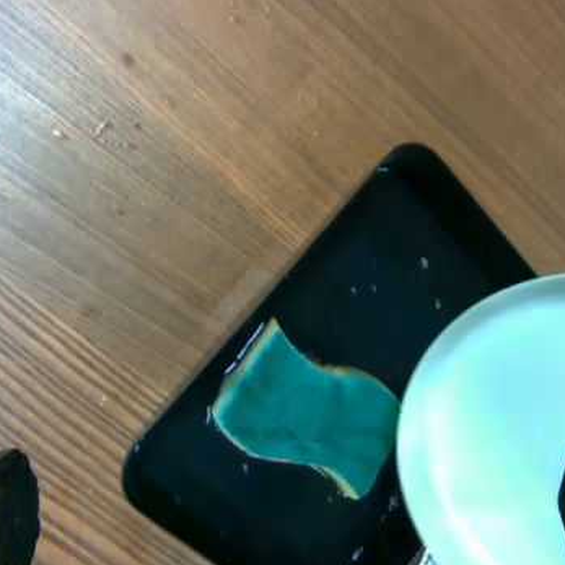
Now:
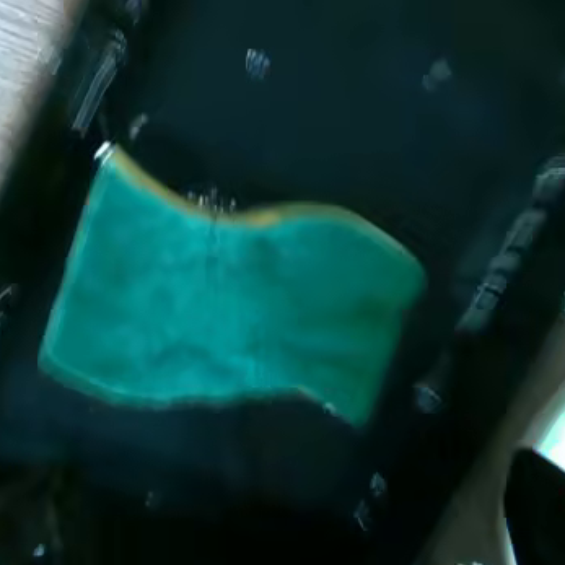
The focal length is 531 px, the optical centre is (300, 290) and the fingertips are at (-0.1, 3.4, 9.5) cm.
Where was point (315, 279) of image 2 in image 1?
[361, 409]
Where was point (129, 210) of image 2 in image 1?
[282, 352]
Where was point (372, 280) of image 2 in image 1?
[384, 417]
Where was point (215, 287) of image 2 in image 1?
[312, 402]
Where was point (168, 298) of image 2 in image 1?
[286, 402]
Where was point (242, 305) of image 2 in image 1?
[322, 415]
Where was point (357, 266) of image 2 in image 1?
[379, 408]
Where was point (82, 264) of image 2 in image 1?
[251, 373]
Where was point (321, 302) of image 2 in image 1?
[359, 422]
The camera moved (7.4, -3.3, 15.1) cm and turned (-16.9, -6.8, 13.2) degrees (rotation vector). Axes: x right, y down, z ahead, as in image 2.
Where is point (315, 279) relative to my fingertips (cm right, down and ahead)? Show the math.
In image 1: (361, 409)
Lens distortion: small
Without the rotation = (361, 409) rotated by (16.9, 6.8, -13.2) degrees = (432, 228)
Disparity in x = 432 − 315 = 117 px
Pixels from centre = 432 − 300 = 132 px
Depth = (focal length × move right − pixels from centre × move ahead) / disparity = (531 × 7.4 − 132 × 15.1) / 117 = (3929.4 − 1993.2) / 117 = 1936.2 / 117 = 16.5 cm
Right of the camera = (x − centre x) × depth / focal length = (315 − 300) × 16.5 / 531 = 0.5 cm
Down from the camera = (y − centre y) × depth / focal length = (279 − 290) × 16.5 / 531 = -0.3 cm
Offset = (right, down, depth) − fingertips = (0.5, -0.3, 16.5) − (-0.1, 3.4, 9.5) = (0.6, -3.7, 7.0) cm
Between the fingers? no
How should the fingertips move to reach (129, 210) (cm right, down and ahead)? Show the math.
In image 1: (282, 352)
Lens distortion: small
Without the rotation = (282, 352) rotated by (16.9, 6.8, -13.2) degrees = (342, 190)
Disparity in x = 342 − 129 = 213 px
Pixels from centre = 342 − 300 = 42 px
Depth = (focal length × move right − pixels from centre × move ahead) / disparity = (531 × 7.4 − 42 × 15.1) / 213 = (3929.4 − 634.2) / 213 = 3295.2 / 213 = 15.5 cm
Right of the camera = (x − centre x) × depth / focal length = (129 − 300) × 15.5 / 531 = -5.0 cm
Down from the camera = (y − centre y) × depth / focal length = (210 − 290) × 15.5 / 531 = -2.3 cm
Offset = (right, down, depth) − fingertips = (-5.0, -2.3, 15.5) − (-0.1, 3.4, 9.5) = (-4.9, -5.7, 6.0) cm
Between the fingers? no
